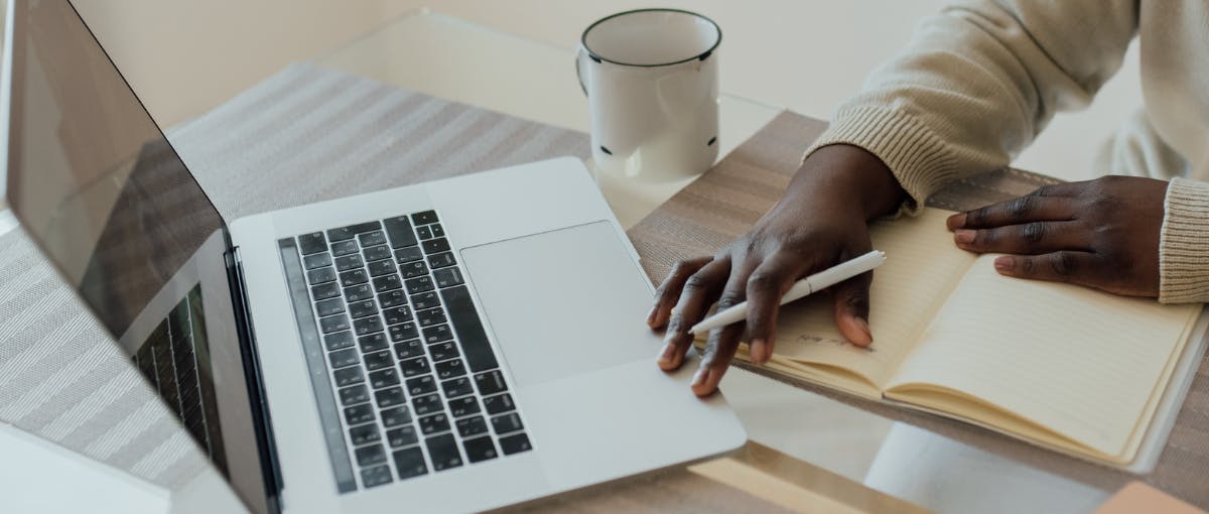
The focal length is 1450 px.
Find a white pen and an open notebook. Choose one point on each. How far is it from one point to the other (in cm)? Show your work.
White pen: pixel (797, 289), depth ≈ 86.9 cm
Open notebook: pixel (995, 346), depth ≈ 82.7 cm
Offset across the image ≈ 11.2 cm
Depth offset = 86.9 - 82.7 = 4.2 cm
Total distance = sqrt(offset across the image^2 + depth offset^2) = sqrt(11.2^2 + 4.2^2) = 12.0 cm
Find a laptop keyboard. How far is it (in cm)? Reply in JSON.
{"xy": [398, 353], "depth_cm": 85.8}
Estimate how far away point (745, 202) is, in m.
1.026
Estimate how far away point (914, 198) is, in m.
0.970
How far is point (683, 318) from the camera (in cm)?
85.7
